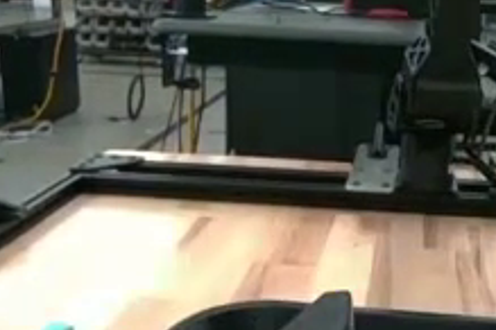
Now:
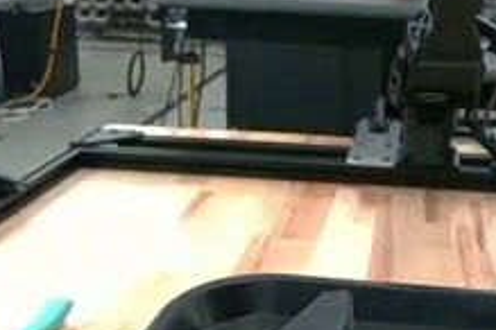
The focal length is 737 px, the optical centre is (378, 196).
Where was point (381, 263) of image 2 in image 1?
[380, 289]
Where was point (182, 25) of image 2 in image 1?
[183, 51]
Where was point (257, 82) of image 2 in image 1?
[256, 107]
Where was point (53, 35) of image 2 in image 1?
[54, 58]
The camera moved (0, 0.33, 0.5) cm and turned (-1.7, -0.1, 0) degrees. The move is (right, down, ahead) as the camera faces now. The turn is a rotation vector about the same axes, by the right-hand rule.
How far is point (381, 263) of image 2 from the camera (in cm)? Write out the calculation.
In image 1: (380, 289)
Lens distortion: small
Without the rotation = (380, 289) rotated by (1.7, 0.1, 0) degrees = (381, 267)
Disparity in y = 267 − 263 = 4 px, too small to triangulate
Depth by eye ≈ 59.5 cm
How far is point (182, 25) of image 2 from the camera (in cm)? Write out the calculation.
In image 1: (183, 51)
Lens distortion: small
Without the rotation = (183, 51) rotated by (1.7, 0.1, 0) degrees = (183, 28)
Disparity in y = 28 − 25 = 3 px, too small to triangulate
Depth by eye ≈ 113.8 cm
